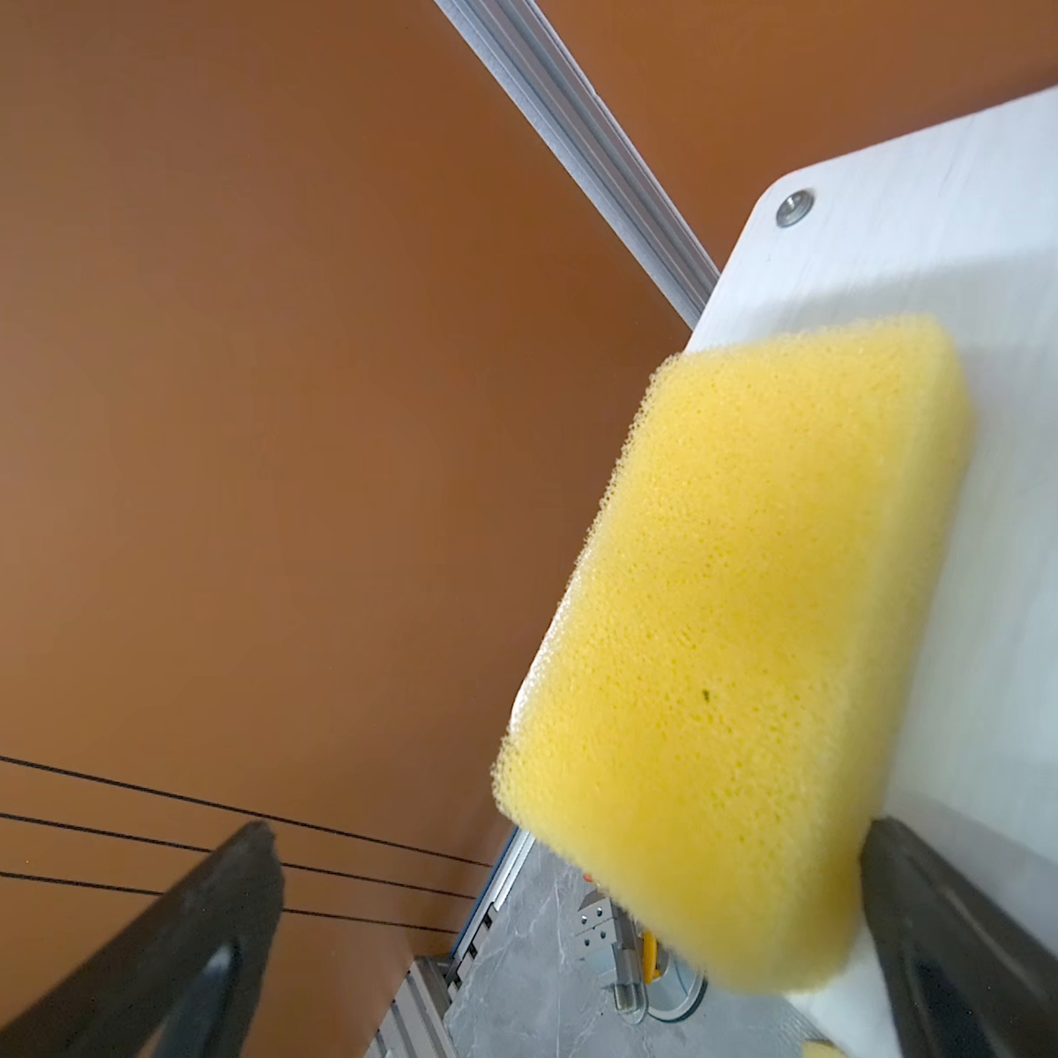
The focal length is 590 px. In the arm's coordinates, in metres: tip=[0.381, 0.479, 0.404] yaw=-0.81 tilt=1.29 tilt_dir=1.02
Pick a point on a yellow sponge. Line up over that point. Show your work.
Yellow sponge: pixel (697, 747)
Going straight down, the gripper lands at: (619, 868)
Offset right in the picture: about 0.018 m
Offset up in the picture: about 0.015 m
Picture right, in the arm's axes = (cos(yaw), sin(yaw)) = (cos(-0.81), sin(-0.81)) = (0.689, -0.724)
Picture up, in the arm's axes = (-sin(yaw), cos(yaw)) = (0.724, 0.689)
Move = offset right * picture right + offset up * picture up = 0.018 * (0.689, -0.724) + 0.015 * (0.724, 0.689) = (0.023, -0.003) m
Target = tip + move = (0.381, 0.479) + (0.023, -0.003) = (0.404, 0.476) m
Length of the move = sqrt(0.023^2 + (-0.003)^2) = 0.023 m
Lined up before moving (within 0.02 m)? 0.023 >= 0.02, so no
